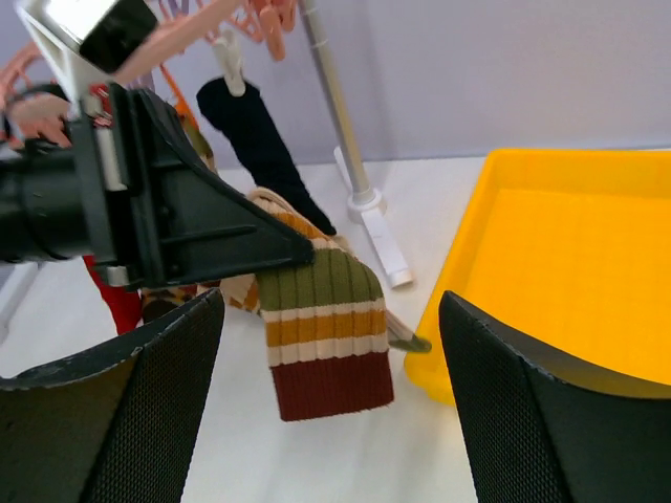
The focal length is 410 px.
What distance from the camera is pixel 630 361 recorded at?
0.371 metres

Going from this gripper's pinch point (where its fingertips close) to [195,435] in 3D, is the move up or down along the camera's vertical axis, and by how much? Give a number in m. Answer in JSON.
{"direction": "down", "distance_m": 0.037}

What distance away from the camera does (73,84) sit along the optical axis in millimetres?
188

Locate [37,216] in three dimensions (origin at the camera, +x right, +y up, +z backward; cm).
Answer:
(-14.4, 1.7, -19.5)

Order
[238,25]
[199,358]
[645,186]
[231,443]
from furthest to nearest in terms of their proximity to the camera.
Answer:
[645,186] > [231,443] > [238,25] > [199,358]

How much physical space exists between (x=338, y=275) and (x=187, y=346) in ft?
0.433

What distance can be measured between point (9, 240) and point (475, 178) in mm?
576

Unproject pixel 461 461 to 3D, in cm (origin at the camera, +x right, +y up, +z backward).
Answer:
(10.6, -17.9, -34.7)

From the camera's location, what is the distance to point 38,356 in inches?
22.82

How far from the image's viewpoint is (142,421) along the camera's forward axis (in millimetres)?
88

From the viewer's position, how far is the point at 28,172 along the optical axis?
0.647 ft

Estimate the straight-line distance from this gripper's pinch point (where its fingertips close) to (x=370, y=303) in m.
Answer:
0.099

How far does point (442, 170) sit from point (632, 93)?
27.4 centimetres

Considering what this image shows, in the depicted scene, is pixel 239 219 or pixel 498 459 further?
pixel 239 219

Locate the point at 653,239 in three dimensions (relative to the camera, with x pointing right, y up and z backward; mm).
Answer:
(359, 13, -460)

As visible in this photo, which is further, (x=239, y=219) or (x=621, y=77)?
(x=621, y=77)

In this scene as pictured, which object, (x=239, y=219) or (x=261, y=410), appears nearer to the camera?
(x=239, y=219)

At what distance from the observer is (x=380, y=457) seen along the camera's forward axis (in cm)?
36.6

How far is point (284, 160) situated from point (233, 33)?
12.4 cm

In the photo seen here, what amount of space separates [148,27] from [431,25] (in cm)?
47.5

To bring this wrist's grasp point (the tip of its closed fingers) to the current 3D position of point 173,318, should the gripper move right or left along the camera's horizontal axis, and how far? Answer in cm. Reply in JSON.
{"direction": "left", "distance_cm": 4.3}

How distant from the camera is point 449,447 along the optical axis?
35.7 centimetres

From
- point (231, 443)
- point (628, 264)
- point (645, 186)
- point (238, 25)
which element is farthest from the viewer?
point (645, 186)

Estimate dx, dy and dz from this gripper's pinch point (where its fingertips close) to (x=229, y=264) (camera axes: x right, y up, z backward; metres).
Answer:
(-0.055, 0.011, -0.072)

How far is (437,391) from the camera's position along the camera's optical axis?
340 millimetres

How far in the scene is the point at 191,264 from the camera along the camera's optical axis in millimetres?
217

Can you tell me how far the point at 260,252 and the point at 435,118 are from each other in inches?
21.38
